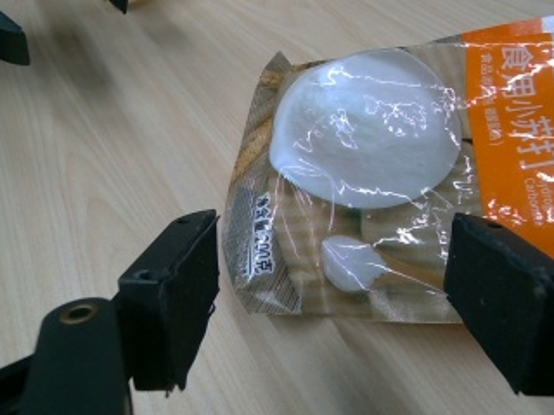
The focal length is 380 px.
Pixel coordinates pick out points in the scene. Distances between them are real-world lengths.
(1) how far the point at [9, 317] from the point at [45, 237]
Solution: 4.1 cm
(2) Seen from the camera, which is farther off, the point at [12, 75] or the point at [520, 25]?
Solution: The point at [12, 75]
(3) Estimate the camera's range to the point at [329, 30].
Solution: 25.3 cm
(4) Please report the distance between the lens and the point at [9, 317].
Solution: 17.4 cm
(5) Report the depth value at the point at [45, 237].
Solution: 19.6 cm
